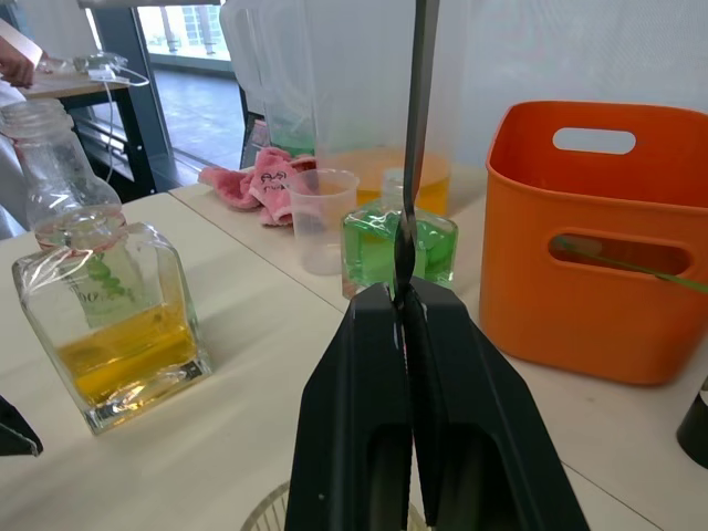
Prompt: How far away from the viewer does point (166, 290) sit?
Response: It's about 28.1 centimetres away.

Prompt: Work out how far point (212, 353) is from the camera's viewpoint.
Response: Point (212, 353) sits about 35.5 centimetres away.

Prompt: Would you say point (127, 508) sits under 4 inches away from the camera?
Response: Nope

